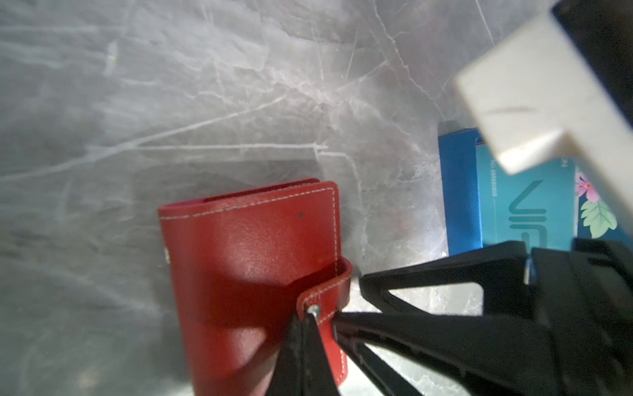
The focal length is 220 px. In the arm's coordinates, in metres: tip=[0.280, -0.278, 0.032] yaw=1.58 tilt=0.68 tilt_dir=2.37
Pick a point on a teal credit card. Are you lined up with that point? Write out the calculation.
Teal credit card: at (526, 202)
Where the gripper would land if lowered straight down: (282, 306)
Offset right in the image ≈ 0.174 m
Offset up in the image ≈ 0.047 m
Image right, in the arm's axes = (cos(yaw), sin(yaw)) = (cos(1.58), sin(1.58)) = (-0.009, 1.000)
Image up, in the arm's axes = (-sin(yaw), cos(yaw)) = (-1.000, -0.009)
Move = offset right · image right + offset up · image up = 0.174 · (-0.009, 1.000) + 0.047 · (-1.000, -0.009) = (-0.049, 0.174) m
Goal = tip + move = (0.280, -0.278) + (-0.049, 0.174) = (0.231, -0.104) m
Distance to move = √((-0.049)² + 0.174²) = 0.181 m
Lined up (within 0.02 m)? 0.181 ≥ 0.02, so no
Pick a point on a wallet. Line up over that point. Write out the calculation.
Wallet: at (256, 261)
Where the gripper would land if lowered straight down: (282, 306)
Offset right in the image ≈ -0.020 m
Offset up in the image ≈ 0.028 m
Image right, in the arm's axes = (cos(yaw), sin(yaw)) = (cos(1.58), sin(1.58)) = (-0.009, 1.000)
Image up, in the arm's axes = (-sin(yaw), cos(yaw)) = (-1.000, -0.009)
Move = offset right · image right + offset up · image up = -0.020 · (-0.009, 1.000) + 0.028 · (-1.000, -0.009) = (-0.028, -0.020) m
Goal = tip + move = (0.280, -0.278) + (-0.028, -0.020) = (0.252, -0.298) m
Distance to move = √((-0.028)² + (-0.020)²) = 0.034 m
Lined up before the move (within 0.02 m)? 0.034 ≥ 0.02, so no
